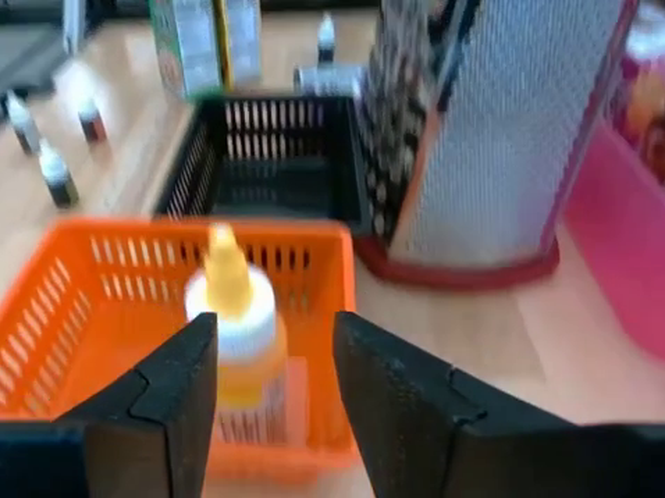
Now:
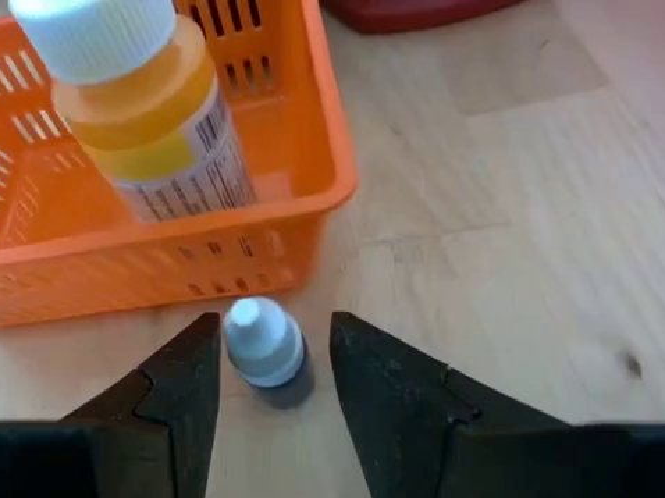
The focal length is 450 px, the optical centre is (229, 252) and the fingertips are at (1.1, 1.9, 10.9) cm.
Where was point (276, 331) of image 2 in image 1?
out of view
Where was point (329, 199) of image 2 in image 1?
[343, 461]
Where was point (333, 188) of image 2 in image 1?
[347, 453]
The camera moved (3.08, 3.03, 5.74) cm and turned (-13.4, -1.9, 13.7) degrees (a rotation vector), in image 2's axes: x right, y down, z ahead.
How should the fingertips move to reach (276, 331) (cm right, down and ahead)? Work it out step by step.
Match in image 1: out of view, so can't triangulate
Depth ~ 9.4 cm
Right of the camera = (x - centre x) * depth / focal length = (276 - 229) * 9.4 / 450 = 1.0 cm
Down from the camera = (y - centre y) * depth / focal length = (331 - 252) * 9.4 / 450 = 1.7 cm
Offset = (right, down, depth) - fingertips = (1.0, 1.7, 9.4) - (1.1, 1.9, 10.9) = (-0.1, -0.2, -1.5) cm
Would the fingertips close on that exact spot? yes
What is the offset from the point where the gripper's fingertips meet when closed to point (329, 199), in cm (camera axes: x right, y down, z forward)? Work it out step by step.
Match in image 1: (343, 461)
Lens distortion: small
With the camera's turn undone = (343, 461) rotated by (13.4, 1.9, -13.7) degrees = (382, 314)
Shift in y = 314 - 199 = 115 px
Pixels from centre = 314 - 252 = 62 px
Depth = (focal length * move down - pixels from centre * move ahead) / shift = (450 * 3.03 - 62 * 5.74) / 115 = (1363.5 - 355.88) / 115 = 1007.62 / 115 = 8.8 cm
Right of the camera = (x - centre x) * depth / focal length = (329 - 229) * 8.8 / 450 = 2.0 cm
Down from the camera = (y - centre y) * depth / focal length = (199 - 252) * 8.8 / 450 = -1.0 cm
Offset = (right, down, depth) - fingertips = (2.0, -1.0, 8.8) - (1.1, 1.9, 10.9) = (0.9, -2.9, -2.1) cm
Would the fingertips close on that exact spot? no
